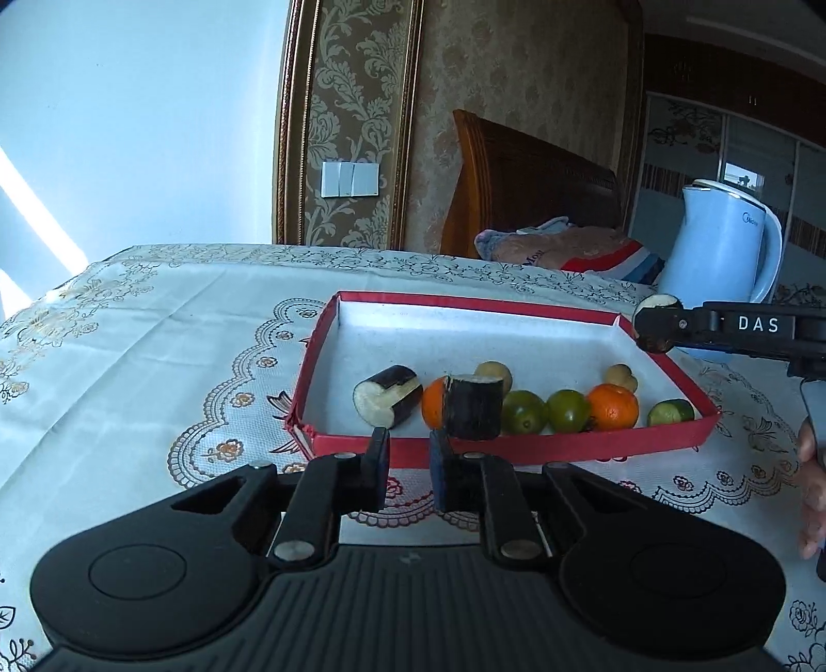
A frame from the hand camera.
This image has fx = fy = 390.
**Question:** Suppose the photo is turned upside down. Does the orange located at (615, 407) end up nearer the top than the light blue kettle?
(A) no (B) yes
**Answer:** B

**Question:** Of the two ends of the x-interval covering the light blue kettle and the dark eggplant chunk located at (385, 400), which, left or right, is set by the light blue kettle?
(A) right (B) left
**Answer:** A

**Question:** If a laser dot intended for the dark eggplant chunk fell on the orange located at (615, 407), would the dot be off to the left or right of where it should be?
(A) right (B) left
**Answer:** A

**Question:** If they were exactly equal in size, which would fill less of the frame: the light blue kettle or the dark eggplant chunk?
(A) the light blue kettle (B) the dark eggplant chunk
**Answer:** A

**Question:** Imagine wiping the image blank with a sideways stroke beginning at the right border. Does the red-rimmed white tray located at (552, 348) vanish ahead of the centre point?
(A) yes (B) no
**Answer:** A

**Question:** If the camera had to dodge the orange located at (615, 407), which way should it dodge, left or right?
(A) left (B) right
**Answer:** A

